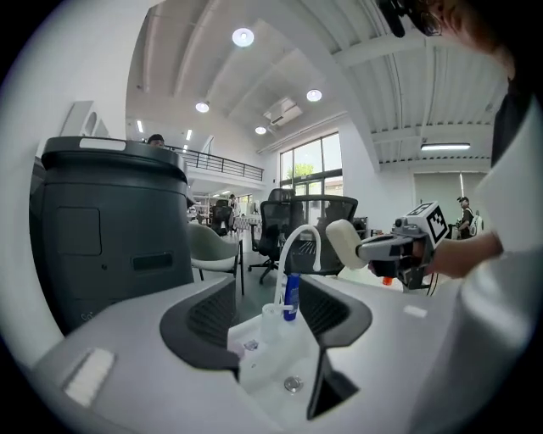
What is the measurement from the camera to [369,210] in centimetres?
362.3

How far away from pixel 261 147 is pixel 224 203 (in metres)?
5.949

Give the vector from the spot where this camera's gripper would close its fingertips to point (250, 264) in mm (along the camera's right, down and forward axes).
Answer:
(-301, 756, 1906)

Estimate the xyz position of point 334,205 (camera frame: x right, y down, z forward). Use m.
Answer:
(0.432, -0.067, 0.782)

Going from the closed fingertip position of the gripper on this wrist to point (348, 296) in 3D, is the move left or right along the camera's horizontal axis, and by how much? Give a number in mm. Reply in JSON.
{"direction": "right", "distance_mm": 28}

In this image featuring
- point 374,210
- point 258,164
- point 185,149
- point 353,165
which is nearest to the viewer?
point 374,210

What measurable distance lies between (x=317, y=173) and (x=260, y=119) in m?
3.985

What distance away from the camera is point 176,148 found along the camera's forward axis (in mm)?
4396

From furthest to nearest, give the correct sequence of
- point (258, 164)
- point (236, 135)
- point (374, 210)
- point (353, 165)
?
point (258, 164) → point (236, 135) → point (353, 165) → point (374, 210)

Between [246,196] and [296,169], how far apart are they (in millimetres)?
3389

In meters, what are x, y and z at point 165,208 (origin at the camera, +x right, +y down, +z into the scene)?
(-0.309, -0.021, 0.326)

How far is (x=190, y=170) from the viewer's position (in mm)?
4909

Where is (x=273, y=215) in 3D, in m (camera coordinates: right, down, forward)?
(0.057, -0.001, 1.444)

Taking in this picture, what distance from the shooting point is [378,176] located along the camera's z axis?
3.325m

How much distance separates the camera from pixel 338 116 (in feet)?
12.764

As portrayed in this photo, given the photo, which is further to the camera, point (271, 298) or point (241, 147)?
point (241, 147)

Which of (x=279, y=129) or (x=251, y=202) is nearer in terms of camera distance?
(x=279, y=129)

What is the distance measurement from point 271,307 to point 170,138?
679.4 cm

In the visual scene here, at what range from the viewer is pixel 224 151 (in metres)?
5.905

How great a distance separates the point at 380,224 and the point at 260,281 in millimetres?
4162

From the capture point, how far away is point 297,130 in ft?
17.338

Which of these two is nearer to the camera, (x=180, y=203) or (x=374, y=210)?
(x=180, y=203)

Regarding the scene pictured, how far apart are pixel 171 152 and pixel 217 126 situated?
688.6 centimetres

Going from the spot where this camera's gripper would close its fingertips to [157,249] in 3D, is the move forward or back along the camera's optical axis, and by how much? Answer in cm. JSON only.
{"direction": "forward", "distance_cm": 18.8}

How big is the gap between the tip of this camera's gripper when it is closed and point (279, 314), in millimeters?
306

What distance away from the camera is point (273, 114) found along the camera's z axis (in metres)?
4.756

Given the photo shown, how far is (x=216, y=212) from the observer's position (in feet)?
9.042
